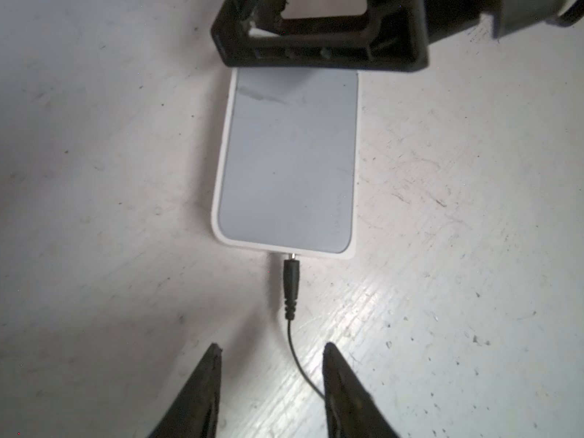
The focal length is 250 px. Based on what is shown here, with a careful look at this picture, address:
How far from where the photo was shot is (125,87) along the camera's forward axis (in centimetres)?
11.9

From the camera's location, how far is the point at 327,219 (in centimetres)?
12.1

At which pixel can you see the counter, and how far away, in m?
[74, 190], 0.106 m

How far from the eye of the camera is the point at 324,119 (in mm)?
125

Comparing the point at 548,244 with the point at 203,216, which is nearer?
the point at 203,216

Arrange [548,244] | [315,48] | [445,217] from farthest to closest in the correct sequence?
[548,244]
[445,217]
[315,48]

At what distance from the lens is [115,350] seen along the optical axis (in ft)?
0.340

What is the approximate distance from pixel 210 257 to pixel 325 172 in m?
0.070

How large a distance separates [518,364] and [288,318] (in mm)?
156

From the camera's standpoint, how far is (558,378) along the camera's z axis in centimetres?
17.8

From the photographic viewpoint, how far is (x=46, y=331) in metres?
0.097

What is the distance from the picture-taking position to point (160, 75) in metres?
0.125

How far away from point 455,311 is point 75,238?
0.692 feet

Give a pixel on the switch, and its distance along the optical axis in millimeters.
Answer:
[287, 159], 118 millimeters

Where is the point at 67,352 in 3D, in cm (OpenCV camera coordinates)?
(-9.7, 5.3, 9.8)

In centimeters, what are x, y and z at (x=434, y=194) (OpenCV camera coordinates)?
(9.2, -1.5, 16.8)

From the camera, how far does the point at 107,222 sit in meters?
0.109

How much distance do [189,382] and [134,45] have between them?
0.152m

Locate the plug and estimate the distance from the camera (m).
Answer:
(291, 280), 0.123 m
